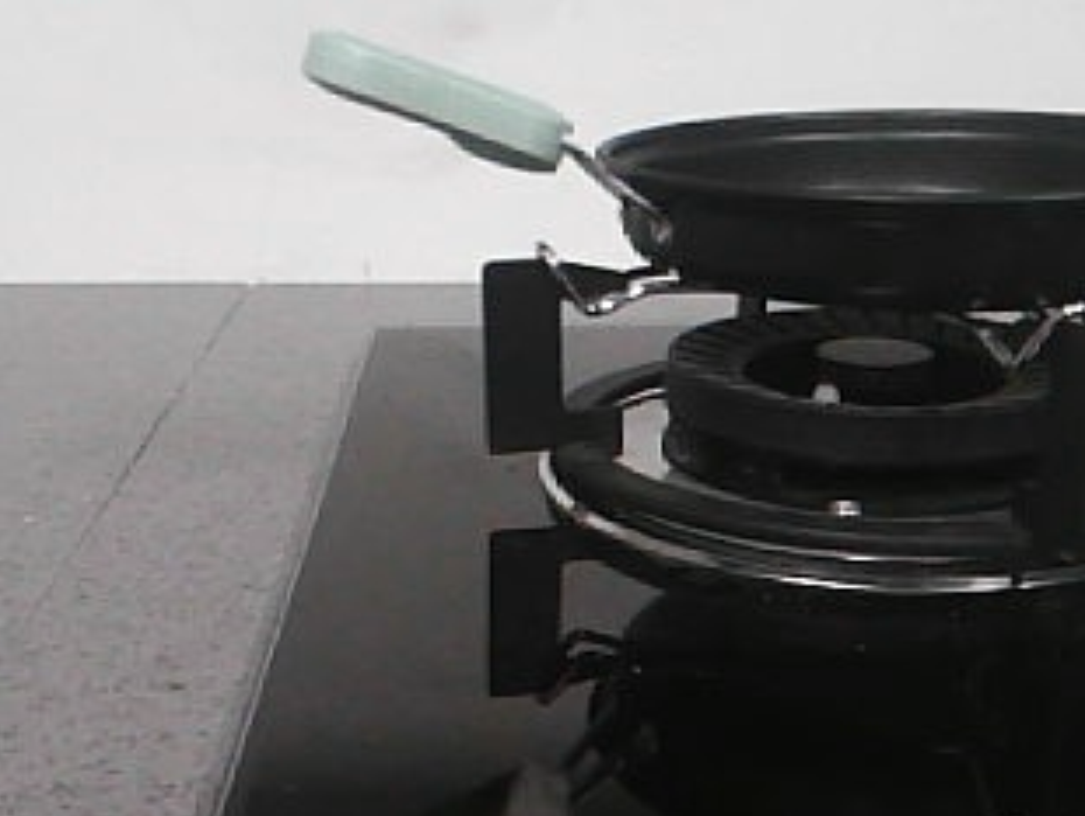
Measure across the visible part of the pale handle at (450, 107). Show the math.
True size ≈ 7.0 cm
Opposite edges: (307, 54), (582, 157)
Size in pixels = √((582 - 307)² + (157 - 54)²) = 294 px
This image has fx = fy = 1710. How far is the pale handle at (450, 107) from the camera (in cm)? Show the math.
Distance = focal length × true size / size in pixels = 1710 × 7.0 / 294 = 40.7 cm
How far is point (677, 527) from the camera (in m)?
0.411
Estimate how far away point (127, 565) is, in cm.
42.8
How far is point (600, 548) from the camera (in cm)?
42.1
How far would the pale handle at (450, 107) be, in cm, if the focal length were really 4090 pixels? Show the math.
Distance = focal length × true size / size in pixels = 4090 × 7.0 / 294 = 97.4 cm
